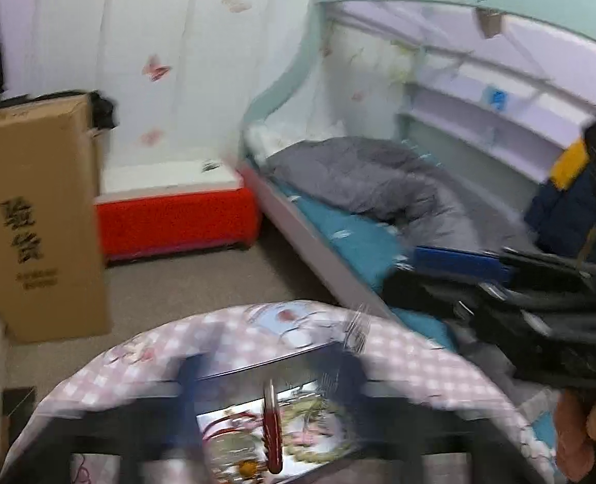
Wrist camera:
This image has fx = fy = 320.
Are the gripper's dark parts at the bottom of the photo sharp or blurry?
Blurry
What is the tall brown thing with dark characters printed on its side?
It is a cardboard box.
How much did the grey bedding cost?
The photo can't tell us what the grey bedding cost.
Is the separation between the tall cardboard box at (27, 220) and the camera under 0.5 m? Yes or no?
no
